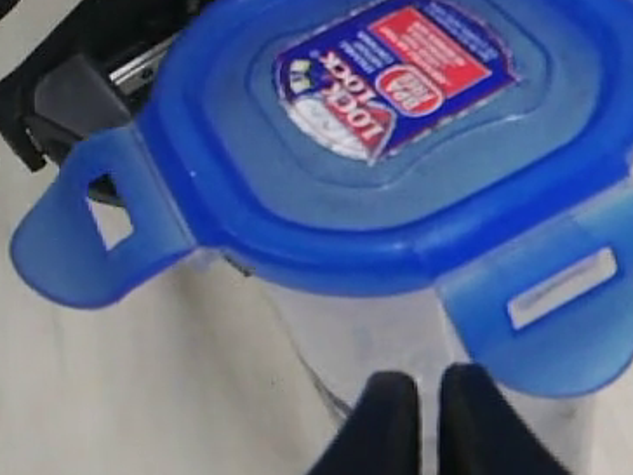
Q1. Find the distance between point [301, 173] and the camera.
A: 132 millimetres B: 281 millimetres
A1. A: 132 millimetres

Q2. How far into the scene is point [593, 54], counting from the camera?
A: 90 millimetres B: 134 millimetres
A2. B: 134 millimetres

Q3. How far do you reckon point [595, 227] is from point [593, 54]?
A: 57 millimetres B: 32 millimetres C: 18 millimetres
A3. B: 32 millimetres

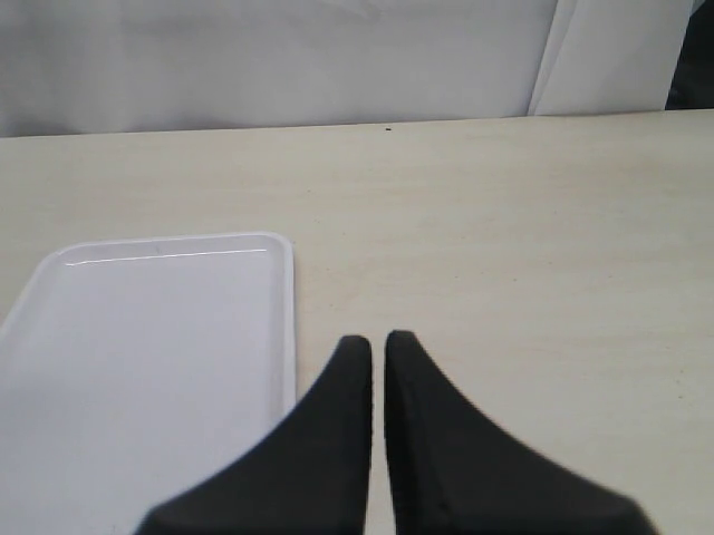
Q4. Find the distance between point [407, 353] and the camera.
A: 35 millimetres B: 21 millimetres C: 60 millimetres D: 103 millimetres
A4. D: 103 millimetres

Q5. How far into the scene is point [435, 333], counting from the camera?
A: 195 millimetres B: 571 millimetres C: 399 millimetres D: 279 millimetres
A5. C: 399 millimetres

Q6. How far do you reckon point [674, 21] is from point [200, 470]?
A: 350 millimetres B: 707 millimetres
A6. B: 707 millimetres

